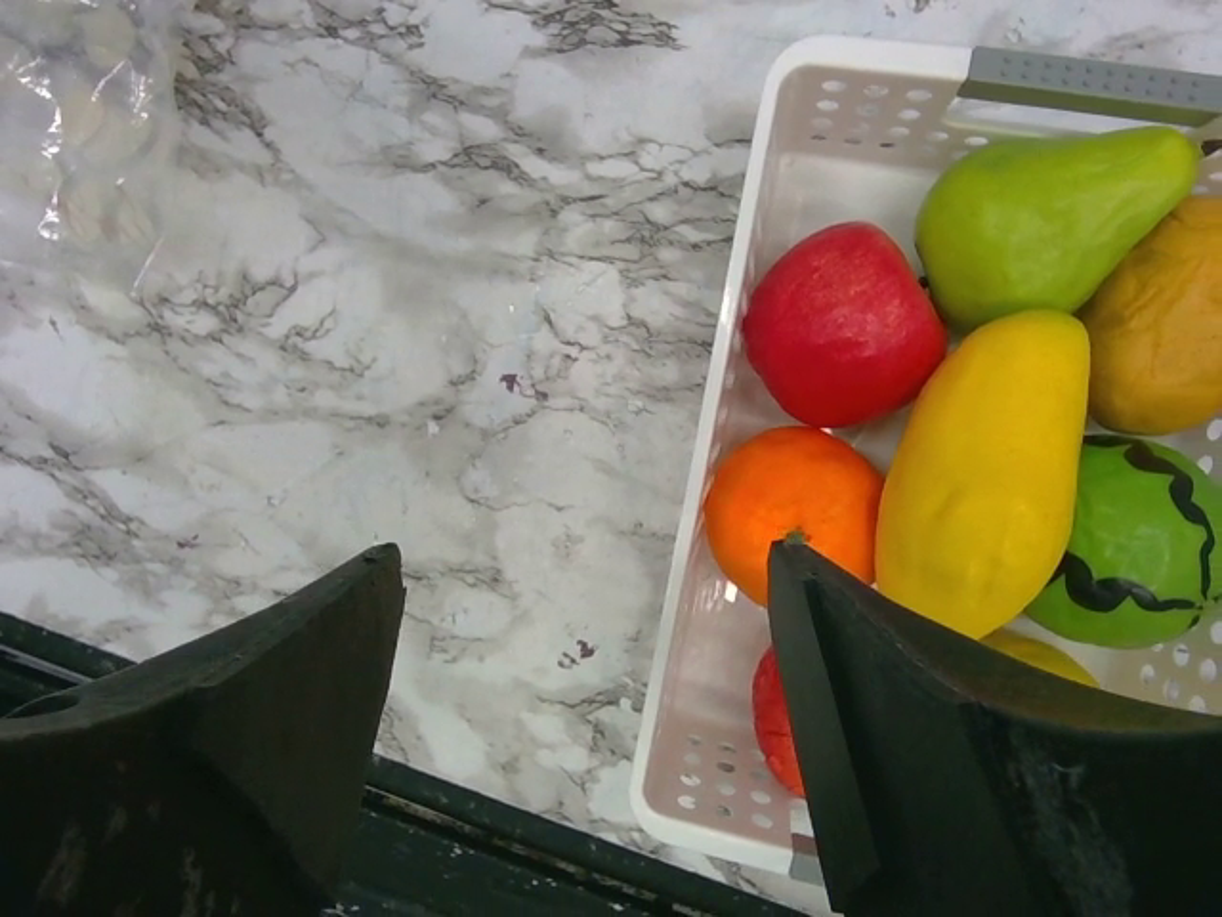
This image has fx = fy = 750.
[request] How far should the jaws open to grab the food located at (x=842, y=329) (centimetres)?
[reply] I'd put it at 6.4 centimetres.
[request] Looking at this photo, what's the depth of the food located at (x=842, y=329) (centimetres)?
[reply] 26.4 centimetres from the camera.
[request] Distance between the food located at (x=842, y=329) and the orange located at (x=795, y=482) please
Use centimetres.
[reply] Looks like 5.8 centimetres.
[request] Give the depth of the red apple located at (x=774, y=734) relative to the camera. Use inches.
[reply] That's 11.6 inches.
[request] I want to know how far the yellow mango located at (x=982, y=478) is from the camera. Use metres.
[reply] About 0.239 metres.
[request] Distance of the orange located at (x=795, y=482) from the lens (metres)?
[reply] Estimated at 0.277 metres.
